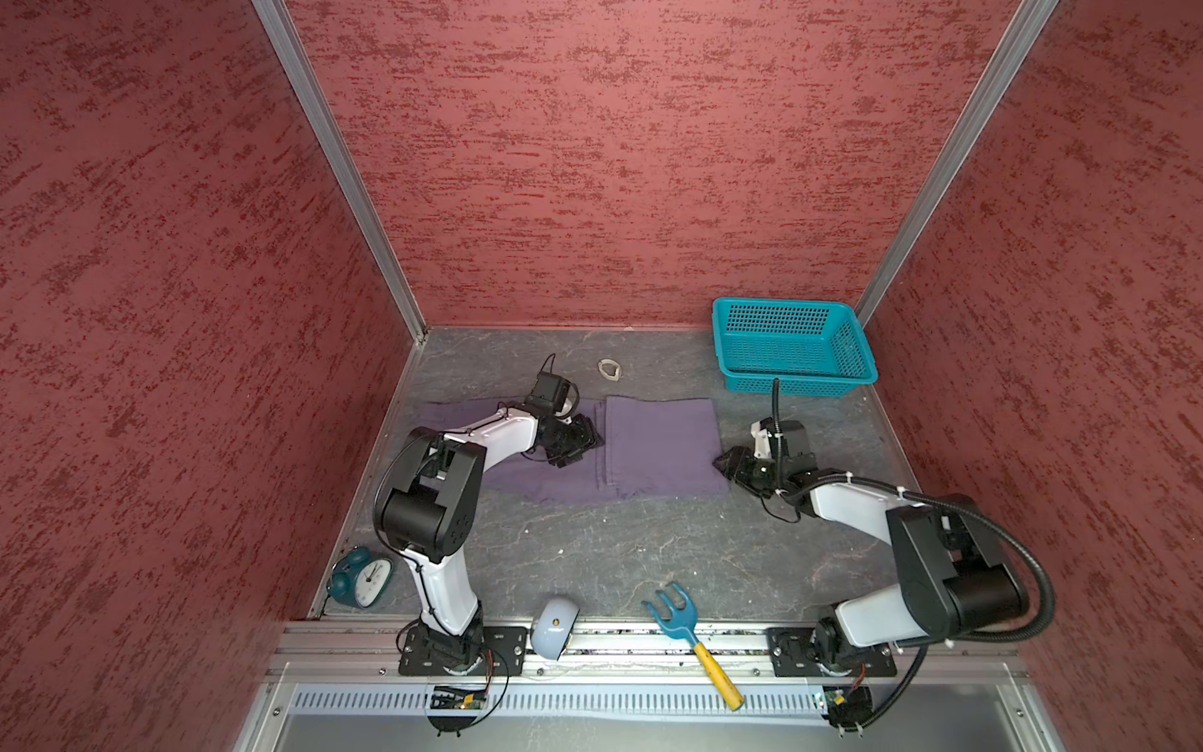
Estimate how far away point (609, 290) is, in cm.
117.1
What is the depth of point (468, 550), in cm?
86.2
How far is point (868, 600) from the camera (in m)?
0.594
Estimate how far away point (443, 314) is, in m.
1.247
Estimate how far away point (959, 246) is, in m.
0.894
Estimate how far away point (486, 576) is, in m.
0.835
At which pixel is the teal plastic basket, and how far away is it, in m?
(819, 349), 1.229 m
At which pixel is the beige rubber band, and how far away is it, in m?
(617, 376), 1.114 m
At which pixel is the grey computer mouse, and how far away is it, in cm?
(554, 622), 69.6 cm
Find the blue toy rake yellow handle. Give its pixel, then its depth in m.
(682, 622), 0.767 m
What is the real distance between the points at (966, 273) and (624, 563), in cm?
86.4
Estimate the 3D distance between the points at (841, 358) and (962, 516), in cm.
71.0
